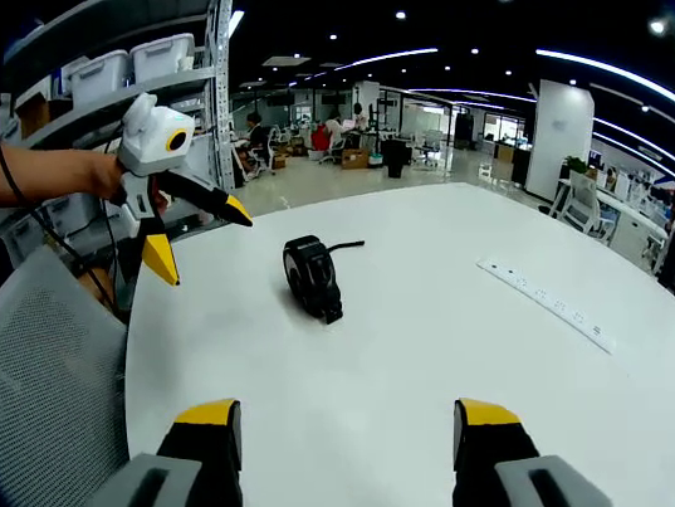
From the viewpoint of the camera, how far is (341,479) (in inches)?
6.02

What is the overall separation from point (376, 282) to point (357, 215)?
0.27m

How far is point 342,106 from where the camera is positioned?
217.21 inches

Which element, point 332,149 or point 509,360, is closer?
point 509,360

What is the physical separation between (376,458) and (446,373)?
12.0cm

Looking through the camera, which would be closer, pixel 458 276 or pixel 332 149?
pixel 458 276

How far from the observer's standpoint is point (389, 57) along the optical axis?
14.415 ft

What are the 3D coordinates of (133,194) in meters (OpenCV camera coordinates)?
(-0.193, -0.061, 0.194)

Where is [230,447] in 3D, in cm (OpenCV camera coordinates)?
(-3.6, 6.1, 6.4)

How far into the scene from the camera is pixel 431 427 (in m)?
0.19

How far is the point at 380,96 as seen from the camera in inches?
213.42

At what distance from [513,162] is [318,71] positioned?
15.640 ft

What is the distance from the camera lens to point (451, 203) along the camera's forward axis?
29.35 inches

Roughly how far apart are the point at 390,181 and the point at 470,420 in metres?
4.12

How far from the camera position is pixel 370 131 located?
4.85m

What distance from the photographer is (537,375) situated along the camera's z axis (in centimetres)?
21.9

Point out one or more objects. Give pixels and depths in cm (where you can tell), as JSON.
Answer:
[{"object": "tape measure", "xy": [313, 276], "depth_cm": 30.8}, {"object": "grey mesh chair", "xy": [37, 371]}]

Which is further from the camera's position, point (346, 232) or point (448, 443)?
point (346, 232)
